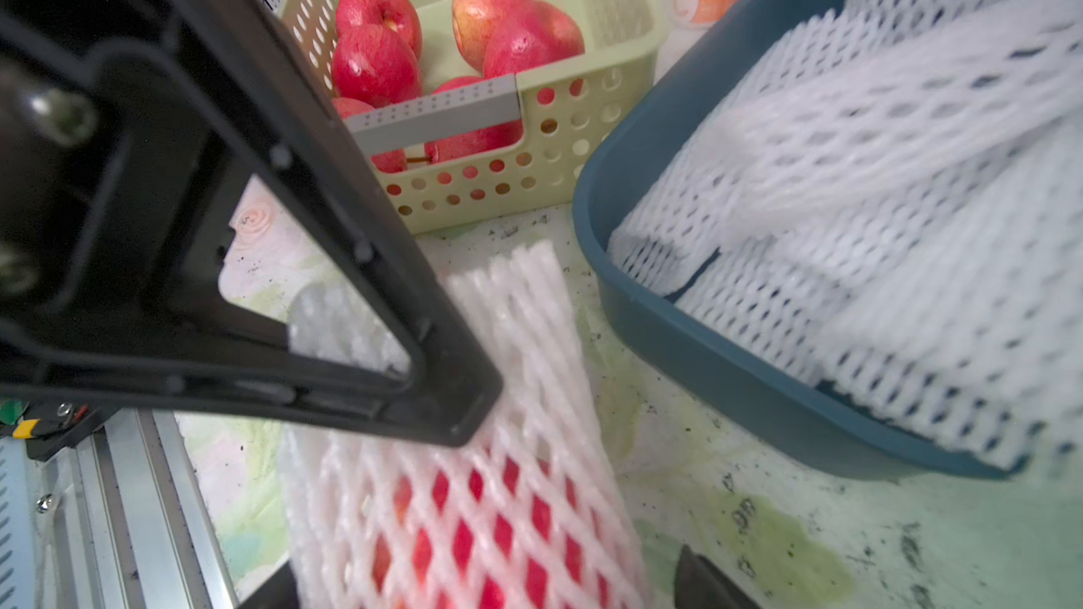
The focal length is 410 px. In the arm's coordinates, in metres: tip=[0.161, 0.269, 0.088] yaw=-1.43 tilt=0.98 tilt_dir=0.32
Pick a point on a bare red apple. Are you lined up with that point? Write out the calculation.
Bare red apple: pixel (373, 64)
Going straight down, the gripper lands at: (499, 574)
Gap right in the picture: about -0.092 m
Gap up in the picture: about 0.266 m
Picture right, in the arm's axes = (cos(yaw), sin(yaw)) = (cos(-1.43), sin(-1.43)) = (0.140, -0.990)
Picture up, in the arm's axes = (-sin(yaw), cos(yaw)) = (0.990, 0.140)
Move = gap right * picture right + gap up * picture up = -0.092 * (0.140, -0.990) + 0.266 * (0.990, 0.140) = (0.250, 0.128) m
Goal = tip + move = (0.161, 0.269) + (0.250, 0.128) = (0.411, 0.397) m
Length of the move = sqrt(0.250^2 + 0.128^2) = 0.281 m
Lined up (within 0.02 m)? 0.281 >= 0.02, so no
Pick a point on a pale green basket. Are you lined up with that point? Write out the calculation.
Pale green basket: pixel (620, 2)
Going straight down, the gripper lands at: (499, 574)
Gap right in the picture: about 0.058 m
Gap up in the picture: about 0.246 m
Picture right, in the arm's axes = (cos(yaw), sin(yaw)) = (cos(-1.43), sin(-1.43)) = (0.140, -0.990)
Picture up, in the arm's axes = (-sin(yaw), cos(yaw)) = (0.990, 0.140)
Move = gap right * picture right + gap up * picture up = 0.058 * (0.140, -0.990) + 0.246 * (0.990, 0.140) = (0.252, -0.023) m
Goal = tip + move = (0.161, 0.269) + (0.252, -0.023) = (0.413, 0.246) m
Length of the move = sqrt(0.252^2 + (-0.023)^2) = 0.253 m
Lined up (within 0.02 m)? 0.253 >= 0.02, so no
